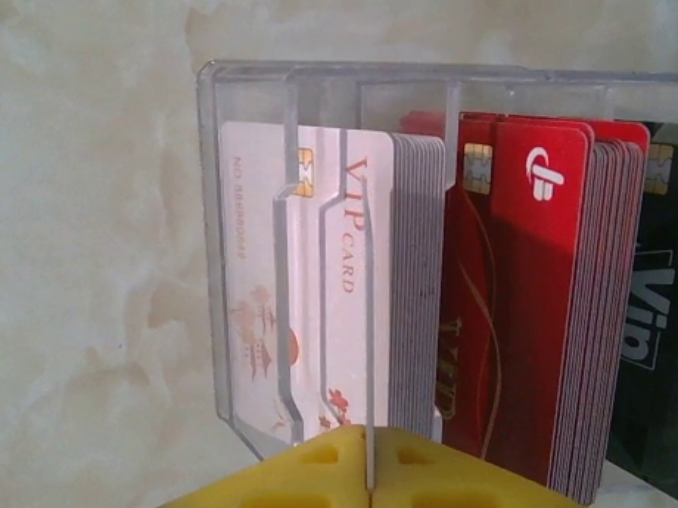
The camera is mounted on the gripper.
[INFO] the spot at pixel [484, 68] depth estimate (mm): 168
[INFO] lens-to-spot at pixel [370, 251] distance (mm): 124
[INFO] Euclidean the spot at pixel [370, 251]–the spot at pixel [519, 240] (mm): 32
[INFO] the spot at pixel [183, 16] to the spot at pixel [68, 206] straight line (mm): 58
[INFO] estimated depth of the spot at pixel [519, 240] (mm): 122
